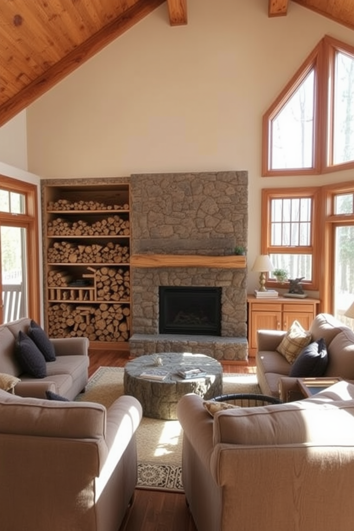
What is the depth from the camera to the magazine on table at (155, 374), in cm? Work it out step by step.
Opposite edges: (141, 373), (167, 376)
Actual span parallel to the image plane ≈ 25.7 cm
Span in pixels = √((167 − 141)² + (376 − 373)²) = 26 px
Focal length ≈ 360 px
Depth = focal length × actual span / span in pixels = 360 × 25.7 / 26 = 355.8 cm
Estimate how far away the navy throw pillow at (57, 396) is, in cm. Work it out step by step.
Opposite edges: (46, 391), (68, 401)
Actual span parallel to the image plane ≈ 14.1 cm
Span in pixels = √((68 − 46)² + (401 − 391)²) = 24 px
Depth = focal length × actual span / span in pixels = 360 × 14.1 / 24 = 211.5 cm
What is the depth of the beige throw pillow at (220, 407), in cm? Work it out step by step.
Opposite edges: (210, 415), (237, 405)
Actual span parallel to the image plane ≈ 14.7 cm
Span in pixels = √((237 − 210)² + (415 − 405)²) = 29 px
Depth = focal length × actual span / span in pixels = 360 × 14.7 / 29 = 182.5 cm
